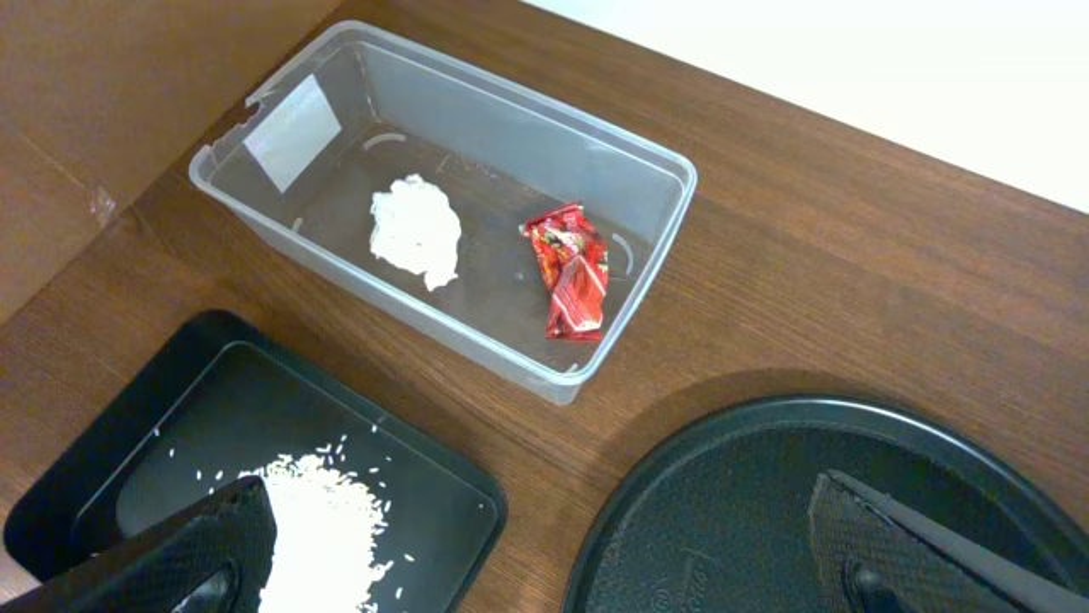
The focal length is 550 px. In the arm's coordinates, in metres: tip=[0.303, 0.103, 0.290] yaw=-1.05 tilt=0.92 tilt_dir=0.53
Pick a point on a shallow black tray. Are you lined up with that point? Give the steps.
Shallow black tray: pixel (228, 401)
Spot straight below the gripper: (545, 560)
Offset right in the image ≈ -0.233 m
Offset up in the image ≈ 0.102 m
Image right, in the arm's axes = (cos(yaw), sin(yaw)) = (cos(-1.05), sin(-1.05)) = (0.498, -0.867)
Image up, in the arm's axes = (-sin(yaw), cos(yaw)) = (0.867, 0.498)
Move = offset right × image right + offset up × image up = -0.233 × (0.498, -0.867) + 0.102 × (0.867, 0.498) = (-0.028, 0.253) m
Target = tip + move = (0.303, 0.103) + (-0.028, 0.253) = (0.275, 0.356) m
Length of the move = √((-0.028)² + 0.253²) = 0.255 m
Lined up (within 0.02 m)? 0.255 ≥ 0.02, so no
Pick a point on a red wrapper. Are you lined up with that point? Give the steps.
Red wrapper: pixel (562, 232)
Spot straight below the gripper: (545, 560)
Offset right in the image ≈ 0.011 m
Offset up in the image ≈ 0.232 m
Image right, in the arm's axes = (cos(yaw), sin(yaw)) = (cos(-1.05), sin(-1.05)) = (0.498, -0.867)
Image up, in the arm's axes = (-sin(yaw), cos(yaw)) = (0.867, 0.498)
Move = offset right × image right + offset up × image up = 0.011 × (0.498, -0.867) + 0.232 × (0.867, 0.498) = (0.207, 0.106) m
Target = tip + move = (0.303, 0.103) + (0.207, 0.106) = (0.510, 0.209) m
Length of the move = √(0.207² + 0.106²) = 0.233 m
Lined up (within 0.02 m)? 0.233 ≥ 0.02, so no
